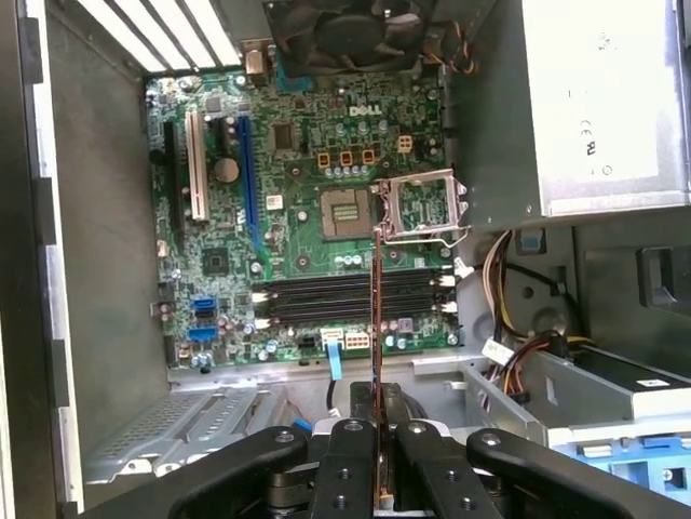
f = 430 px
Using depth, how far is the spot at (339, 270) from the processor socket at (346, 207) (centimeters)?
5.3
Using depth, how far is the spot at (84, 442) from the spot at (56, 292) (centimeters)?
9.9
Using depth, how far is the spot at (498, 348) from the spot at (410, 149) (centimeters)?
17.4
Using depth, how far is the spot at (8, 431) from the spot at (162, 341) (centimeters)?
15.9
